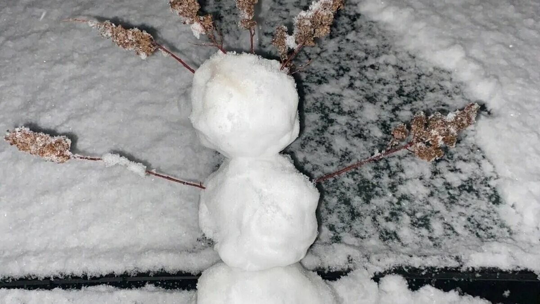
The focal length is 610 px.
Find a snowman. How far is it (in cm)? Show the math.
Location: (254, 186)
Endpoints: (237, 54), (269, 303)
Apparent size = √((269 - 237)² + (303 - 54)²) = 251 px
Actual size ≈ 28.3 cm
Distance = focal length · actual size / apparent size = 610 · 28.3 / 251 = 68.8 cm
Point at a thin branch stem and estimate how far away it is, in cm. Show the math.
Location: (148, 172)
Endpoints: (74, 155), (205, 187)
Apparent size = √((205 - 74)² + (187 - 155)²) = 135 px
Actual size ≈ 17.3 cm
Distance = focal length · actual size / apparent size = 610 · 17.3 / 135 = 78.2 cm
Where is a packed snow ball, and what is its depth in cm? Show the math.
Location: (262, 286)
Endpoints: (197, 285), (332, 291)
Apparent size = √((332 - 197)² + (291 - 285)²) = 135 px
Actual size ≈ 15.7 cm
Distance = focal length · actual size / apparent size = 610 · 15.7 / 135 = 70.9 cm
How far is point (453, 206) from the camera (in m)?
0.83
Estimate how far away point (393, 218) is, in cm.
83.0
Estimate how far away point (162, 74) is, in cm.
95.0
